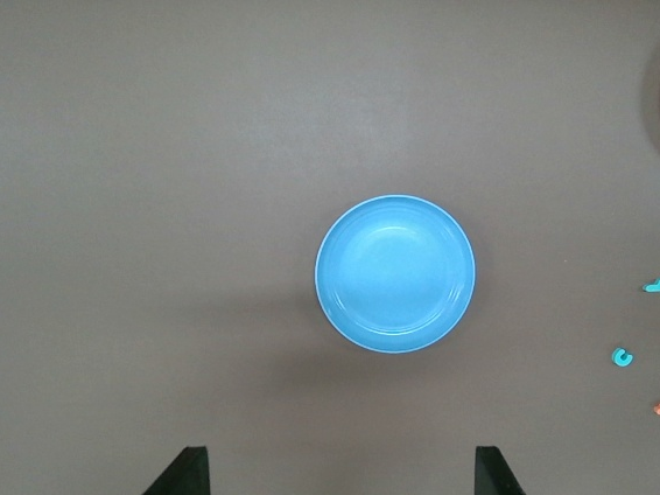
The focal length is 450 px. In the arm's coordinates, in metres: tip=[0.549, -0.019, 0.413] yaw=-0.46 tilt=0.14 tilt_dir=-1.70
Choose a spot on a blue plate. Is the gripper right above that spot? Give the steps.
Blue plate: at (395, 259)
Where the gripper would land: (348, 264)
Error right in the image ≈ 0.059 m
Error up in the image ≈ 0.004 m
Image right, in the arm's axes = (cos(yaw), sin(yaw)) = (cos(-0.46), sin(-0.46)) = (0.896, -0.444)
Image up, in the arm's axes = (-sin(yaw), cos(yaw)) = (0.444, 0.896)
Move = error right × image right + error up × image up = 0.059 × (0.896, -0.444) + 0.004 × (0.444, 0.896) = (0.055, -0.023) m
New position = tip + move = (0.549, -0.019) + (0.055, -0.023) = (0.604, -0.042) m
Distance to move = √(0.055² + (-0.023)²) = 0.060 m
Lined up (within 0.02 m)? 0.060 ≥ 0.02, so no
